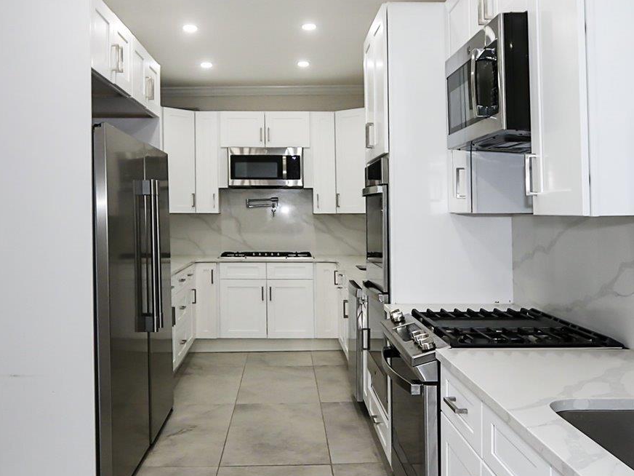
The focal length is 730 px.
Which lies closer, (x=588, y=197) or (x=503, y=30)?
(x=588, y=197)

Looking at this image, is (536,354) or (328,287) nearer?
(536,354)

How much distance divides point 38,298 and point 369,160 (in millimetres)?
2140

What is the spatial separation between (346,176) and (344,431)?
320 cm

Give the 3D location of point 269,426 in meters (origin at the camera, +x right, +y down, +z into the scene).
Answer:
(-0.31, 1.24, 4.66)

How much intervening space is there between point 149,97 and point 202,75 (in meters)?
1.96

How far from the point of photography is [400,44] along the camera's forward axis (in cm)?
383

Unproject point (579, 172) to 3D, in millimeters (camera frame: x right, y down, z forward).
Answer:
(740, -179, 2100)

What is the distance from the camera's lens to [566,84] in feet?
7.14

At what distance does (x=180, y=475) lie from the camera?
3.76m

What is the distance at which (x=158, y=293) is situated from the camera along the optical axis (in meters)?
4.11

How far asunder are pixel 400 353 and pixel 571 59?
1.27m

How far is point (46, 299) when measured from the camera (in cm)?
324

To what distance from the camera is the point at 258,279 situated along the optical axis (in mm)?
6997

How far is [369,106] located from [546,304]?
1.71m

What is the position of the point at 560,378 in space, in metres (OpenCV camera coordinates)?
(0.67, 0.39, 1.99)

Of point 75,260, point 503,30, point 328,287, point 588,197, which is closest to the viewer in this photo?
point 588,197

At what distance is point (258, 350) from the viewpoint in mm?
7231

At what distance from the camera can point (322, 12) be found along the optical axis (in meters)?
4.98

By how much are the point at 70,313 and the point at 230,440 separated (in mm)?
1555

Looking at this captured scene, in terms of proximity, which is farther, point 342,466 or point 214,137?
point 214,137

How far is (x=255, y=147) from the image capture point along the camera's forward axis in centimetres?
717

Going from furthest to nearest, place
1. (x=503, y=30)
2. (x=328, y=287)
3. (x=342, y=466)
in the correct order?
(x=328, y=287) → (x=342, y=466) → (x=503, y=30)
